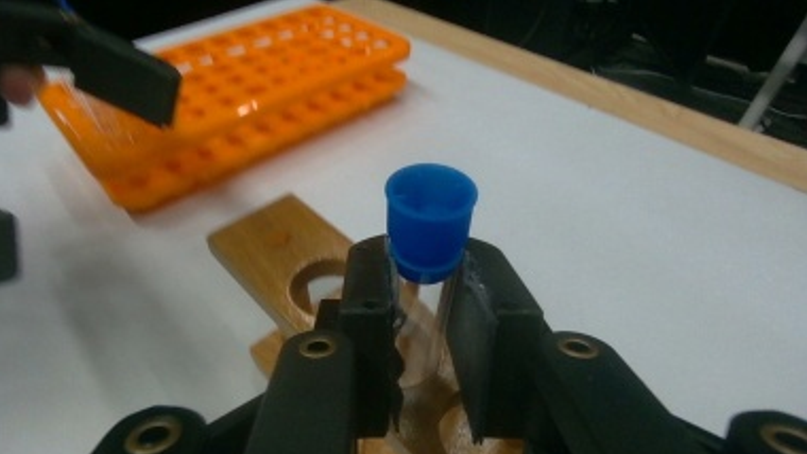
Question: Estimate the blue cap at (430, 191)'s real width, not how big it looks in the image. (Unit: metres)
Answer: 0.012

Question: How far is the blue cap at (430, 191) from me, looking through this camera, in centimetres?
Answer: 7.1

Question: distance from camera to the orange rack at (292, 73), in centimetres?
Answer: 32.2

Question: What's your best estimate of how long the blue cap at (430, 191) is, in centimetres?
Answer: 1.9

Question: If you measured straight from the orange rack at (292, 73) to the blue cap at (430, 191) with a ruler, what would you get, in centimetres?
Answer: 28.4

